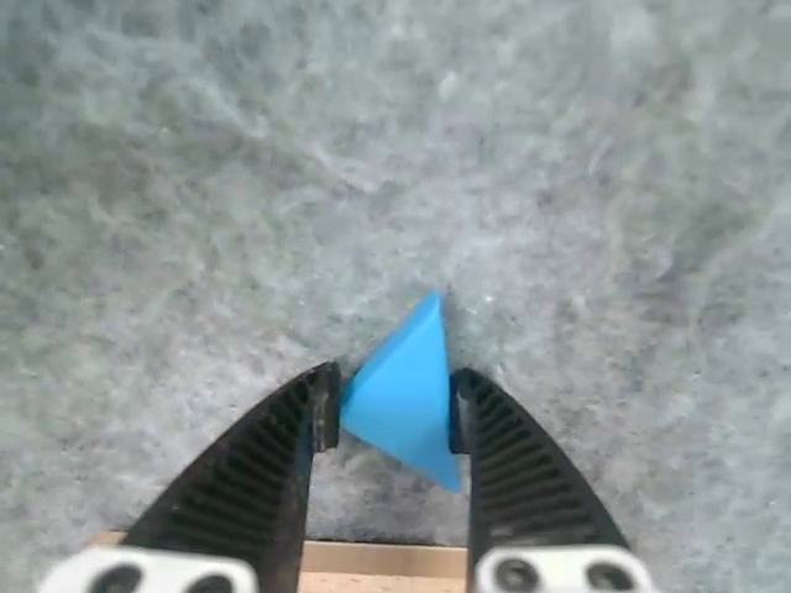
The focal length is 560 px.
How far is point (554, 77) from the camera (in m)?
0.092
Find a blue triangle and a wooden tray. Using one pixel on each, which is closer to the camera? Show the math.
Blue triangle: pixel (403, 389), depth ≈ 11.6 cm
Wooden tray: pixel (371, 560), depth ≈ 14.3 cm
Compare the depths: 11.6 < 14.3
Closer to the camera: blue triangle
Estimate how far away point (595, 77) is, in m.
0.092
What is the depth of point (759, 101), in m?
0.093
